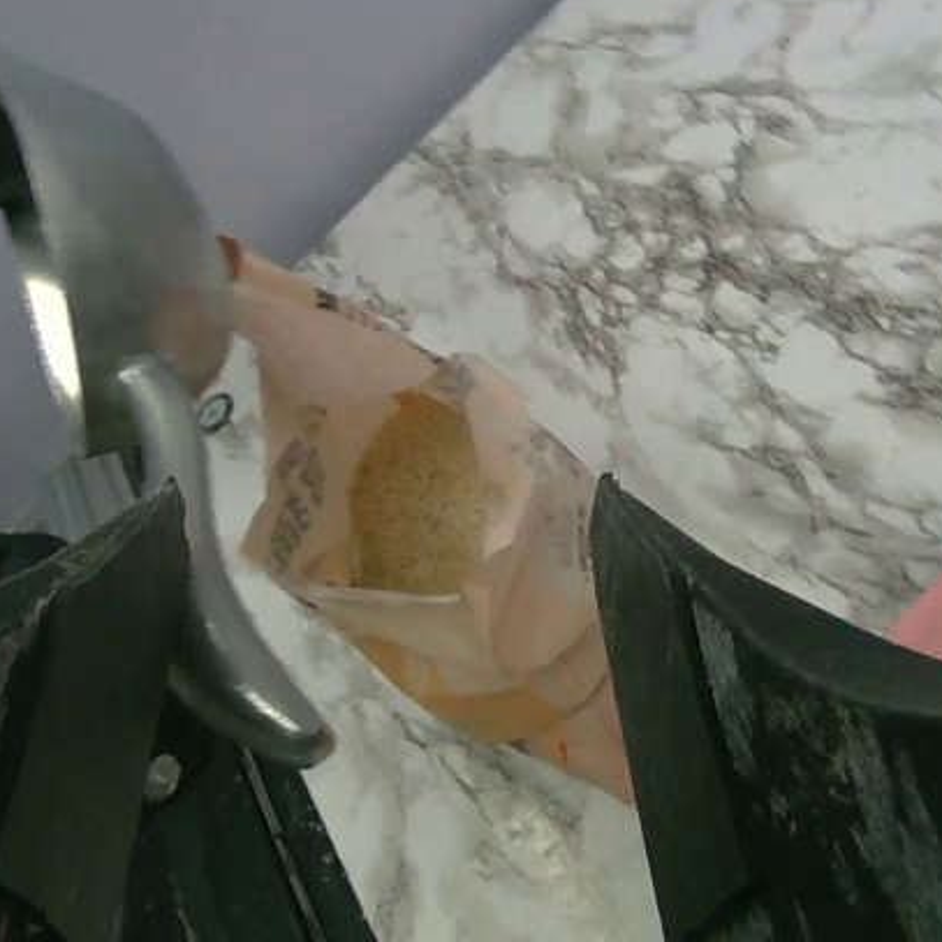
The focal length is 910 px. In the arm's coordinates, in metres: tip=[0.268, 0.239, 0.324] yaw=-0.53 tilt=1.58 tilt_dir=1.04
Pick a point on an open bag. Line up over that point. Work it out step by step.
Open bag: pixel (489, 572)
Going straight down, the gripper lands at: (824, 885)
Error right in the picture ≈ -0.052 m
Error up in the picture ≈ 0.071 m
Picture right, in the arm's axes = (cos(yaw), sin(yaw)) = (cos(-0.53), sin(-0.53)) = (0.863, -0.506)
Picture up, in the arm's axes = (-sin(yaw), cos(yaw)) = (0.506, 0.863)
Move = error right · picture right + error up · picture up = -0.052 · (0.863, -0.506) + 0.071 · (0.506, 0.863) = (-0.009, 0.088) m
Target = tip + move = (0.268, 0.239) + (-0.009, 0.088) = (0.259, 0.327) m
Length of the move = √((-0.009)² + 0.088²) = 0.088 m
Lined up to begin with (within 0.02 m)? 0.088 ≥ 0.02, so no
